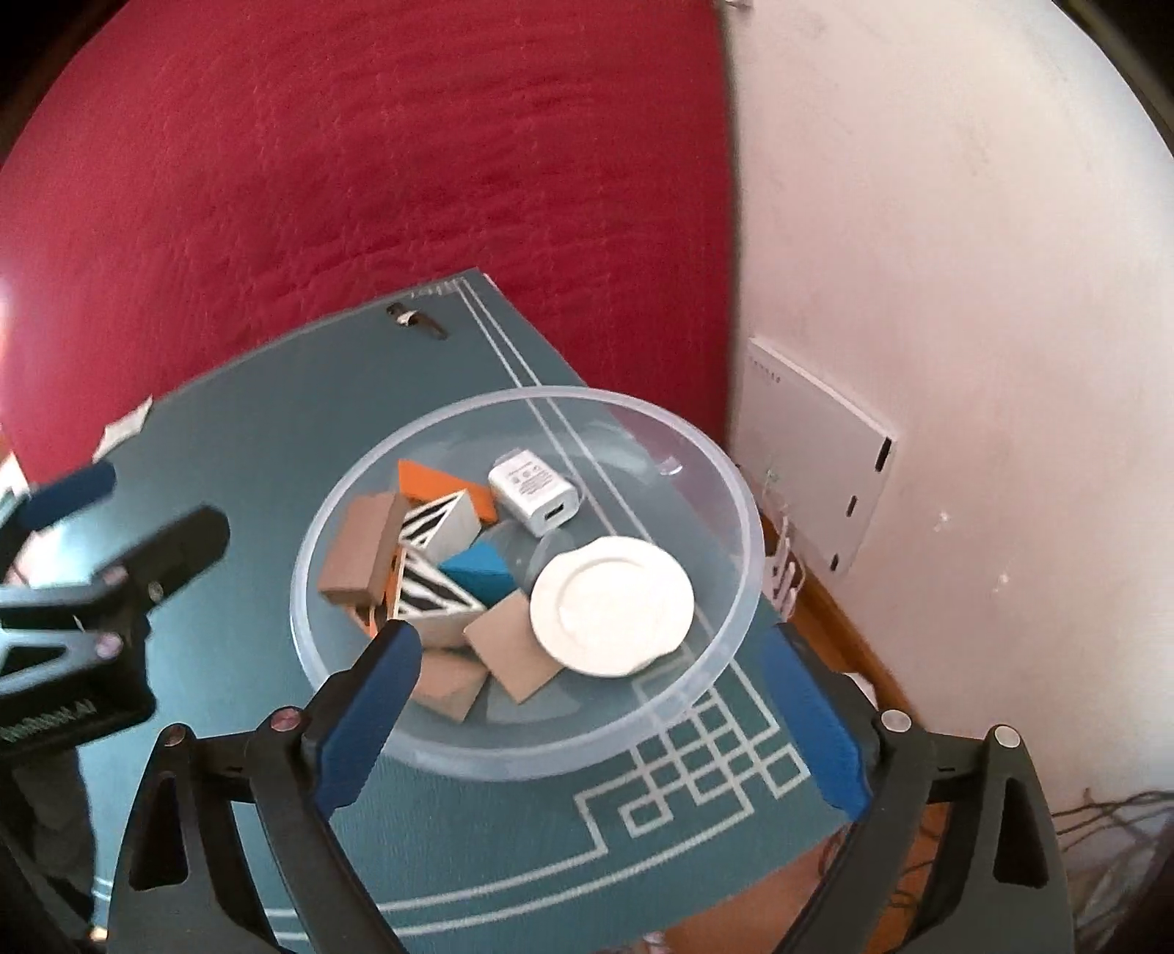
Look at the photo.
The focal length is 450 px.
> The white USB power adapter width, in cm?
3.2 cm
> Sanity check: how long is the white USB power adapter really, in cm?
4.9 cm
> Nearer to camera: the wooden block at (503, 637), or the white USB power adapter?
the wooden block
